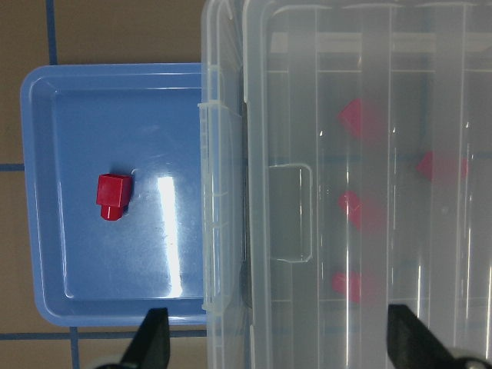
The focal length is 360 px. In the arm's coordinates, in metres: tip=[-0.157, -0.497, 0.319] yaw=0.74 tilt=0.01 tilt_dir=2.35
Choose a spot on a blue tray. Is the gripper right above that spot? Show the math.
Blue tray: at (96, 119)
Going straight down, the gripper lands at: (257, 206)
Gap right in the picture ~ -0.211 m
Gap up in the picture ~ 0.116 m
Picture right, in the arm's axes = (cos(yaw), sin(yaw)) = (cos(0.74), sin(0.74)) = (0.738, 0.674)
Picture up, in the arm's axes = (-sin(yaw), cos(yaw)) = (-0.674, 0.738)
Move = gap right * picture right + gap up * picture up = -0.211 * (0.738, 0.674) + 0.116 * (-0.674, 0.738) = (-0.234, -0.057) m
New position = tip + move = (-0.157, -0.497) + (-0.234, -0.057) = (-0.391, -0.554) m
Length of the move = sqrt((-0.234)**2 + (-0.057)**2) = 0.241 m
Lined up (within 0.02 m)? 0.241 >= 0.02, so no
